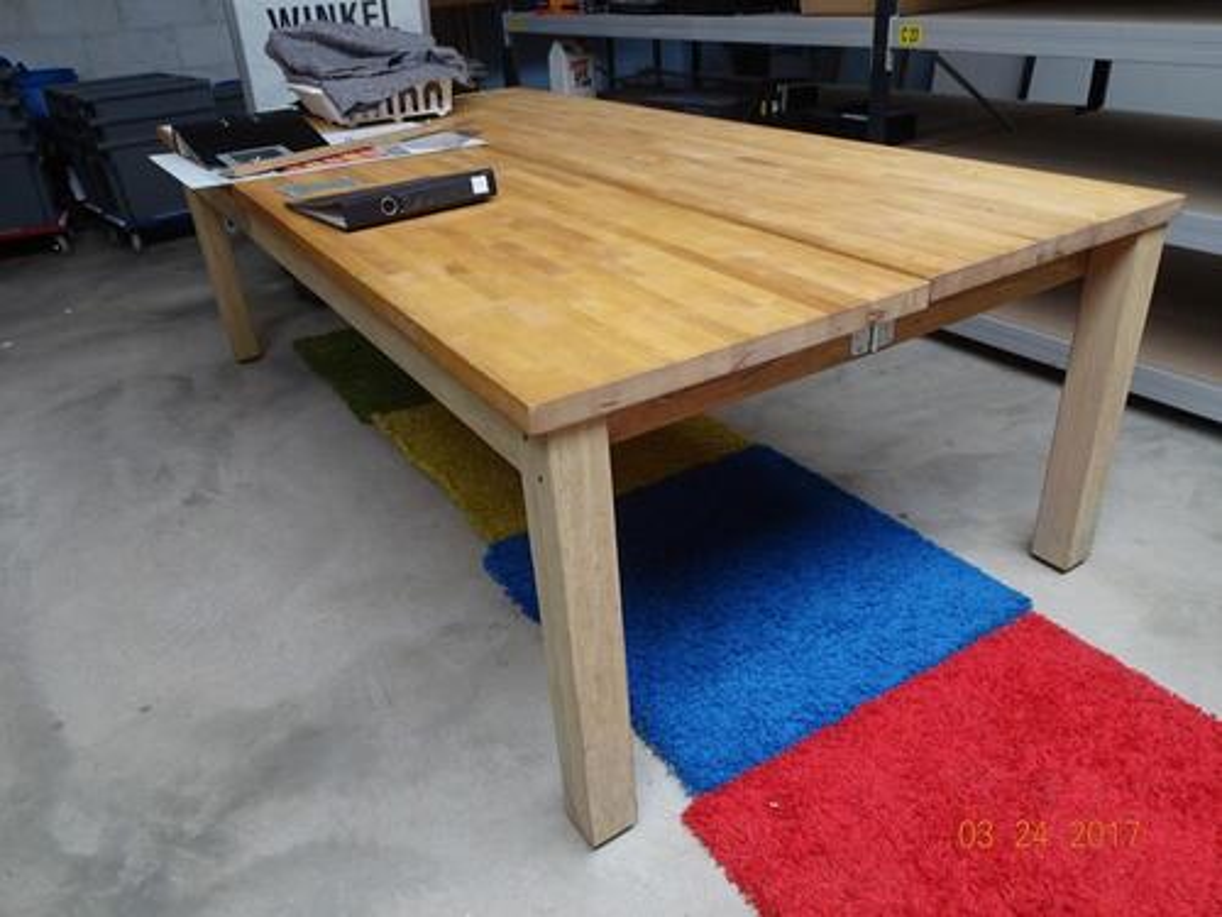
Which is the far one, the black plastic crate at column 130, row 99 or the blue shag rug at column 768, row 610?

The black plastic crate

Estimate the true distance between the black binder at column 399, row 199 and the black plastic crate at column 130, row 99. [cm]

Approx. 253 cm

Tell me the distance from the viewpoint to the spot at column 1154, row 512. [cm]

Approx. 232 cm

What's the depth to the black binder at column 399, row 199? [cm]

Approx. 199 cm

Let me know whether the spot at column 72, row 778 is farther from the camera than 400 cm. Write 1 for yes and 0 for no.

0

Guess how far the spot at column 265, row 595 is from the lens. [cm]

Approx. 226 cm

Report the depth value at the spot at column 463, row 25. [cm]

Approx. 549 cm

